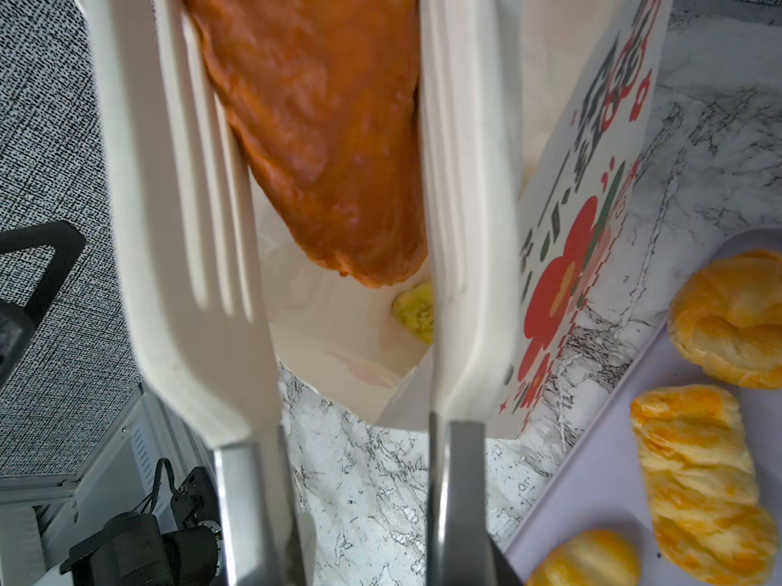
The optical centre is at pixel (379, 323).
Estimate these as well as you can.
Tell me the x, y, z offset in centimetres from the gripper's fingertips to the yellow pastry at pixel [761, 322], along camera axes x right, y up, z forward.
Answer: (24.6, 4.6, 13.4)
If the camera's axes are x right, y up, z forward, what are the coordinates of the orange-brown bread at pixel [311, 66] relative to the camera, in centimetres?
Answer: (-1.2, 4.5, 7.1)
